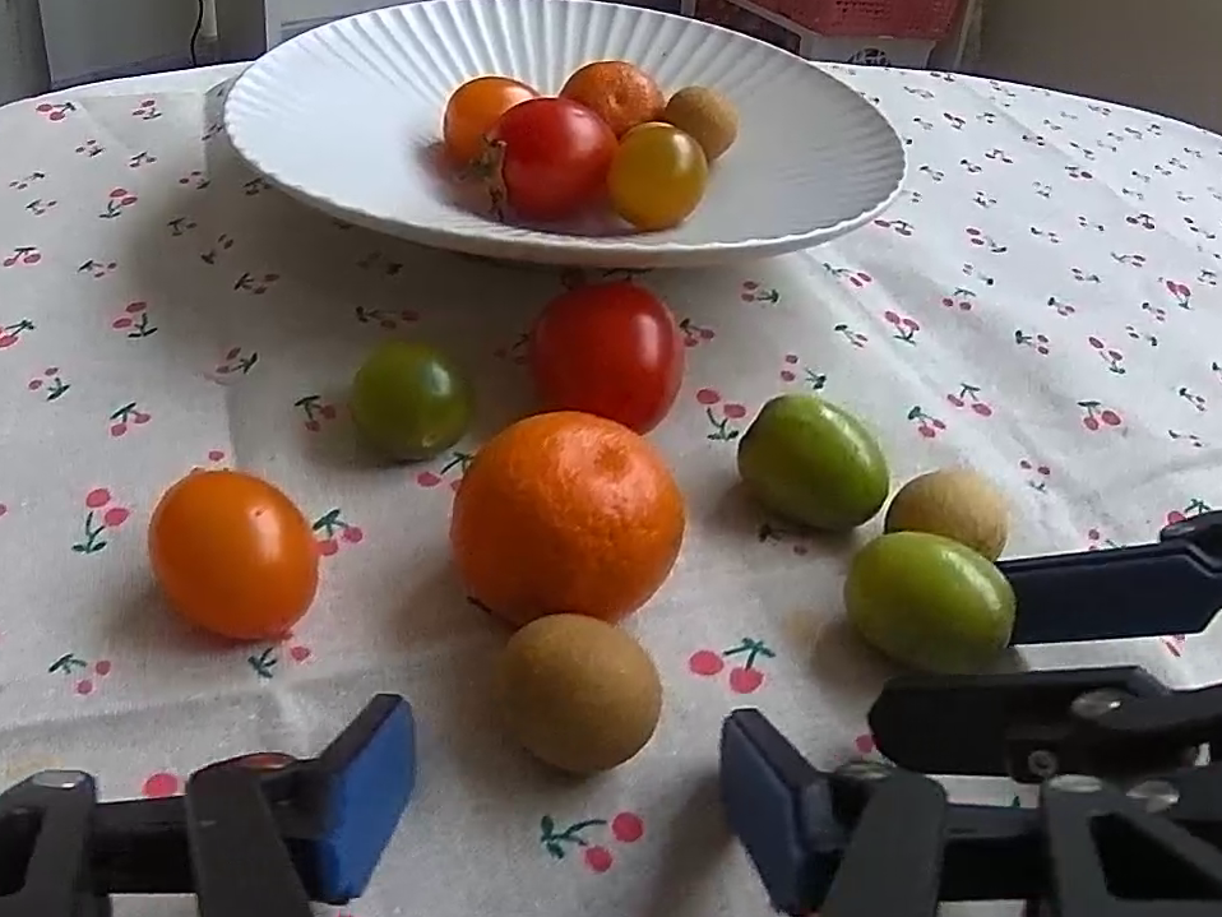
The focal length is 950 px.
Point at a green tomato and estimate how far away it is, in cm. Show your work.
Position in the image: (407, 401)
Edges: (366, 358), (450, 443)
Size in the image = sqrt((450 - 366)**2 + (443 - 358)**2) = 120 px
True size ~ 2.7 cm
Distance = focal length * true size / size in the image = 950 * 2.7 / 120 = 21.4 cm
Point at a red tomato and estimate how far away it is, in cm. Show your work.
Position in the image: (606, 343)
Edges: (534, 331), (682, 368)
Size in the image = sqrt((682 - 534)**2 + (368 - 331)**2) = 153 px
True size ~ 3.5 cm
Distance = focal length * true size / size in the image = 950 * 3.5 / 153 = 21.7 cm
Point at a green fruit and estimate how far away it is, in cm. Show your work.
Position in the image: (811, 464)
Edges: (747, 429), (885, 503)
Size in the image = sqrt((885 - 747)**2 + (503 - 429)**2) = 157 px
True size ~ 3.4 cm
Distance = focal length * true size / size in the image = 950 * 3.4 / 157 = 20.6 cm
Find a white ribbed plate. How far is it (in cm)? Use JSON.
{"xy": [337, 112], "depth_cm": 28.3}
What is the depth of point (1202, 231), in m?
0.367
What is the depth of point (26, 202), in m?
0.290
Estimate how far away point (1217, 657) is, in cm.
19.0
